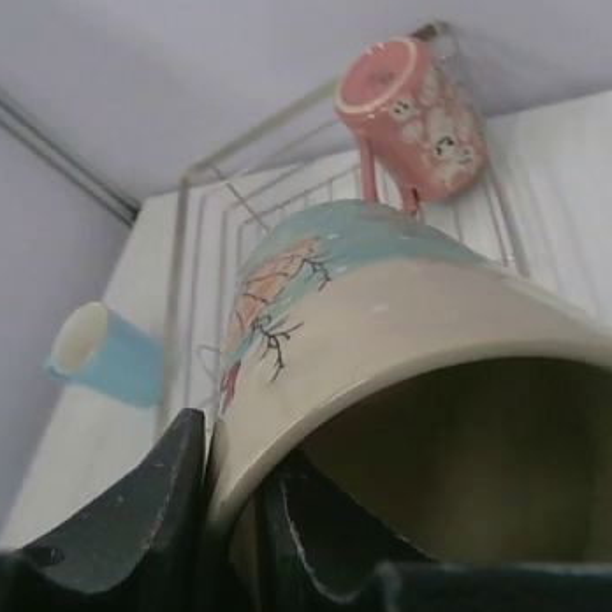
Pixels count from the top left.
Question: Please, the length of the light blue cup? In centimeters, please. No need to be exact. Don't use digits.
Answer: twelve centimetres

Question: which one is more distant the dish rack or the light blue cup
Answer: the dish rack

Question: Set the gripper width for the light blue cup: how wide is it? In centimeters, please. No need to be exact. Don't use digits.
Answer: seven centimetres

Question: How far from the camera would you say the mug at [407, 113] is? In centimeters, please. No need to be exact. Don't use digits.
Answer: fifty-four centimetres

